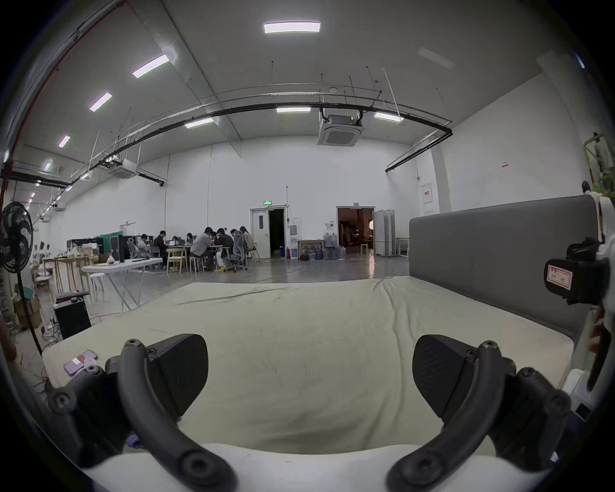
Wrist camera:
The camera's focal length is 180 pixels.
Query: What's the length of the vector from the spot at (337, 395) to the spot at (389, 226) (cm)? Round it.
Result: 682
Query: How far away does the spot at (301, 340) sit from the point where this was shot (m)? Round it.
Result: 0.60
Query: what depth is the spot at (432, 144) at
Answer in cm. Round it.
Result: 421
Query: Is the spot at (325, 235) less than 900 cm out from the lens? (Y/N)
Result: Y.
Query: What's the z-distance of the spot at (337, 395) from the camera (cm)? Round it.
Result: 33
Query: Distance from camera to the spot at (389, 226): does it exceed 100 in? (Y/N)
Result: Y.
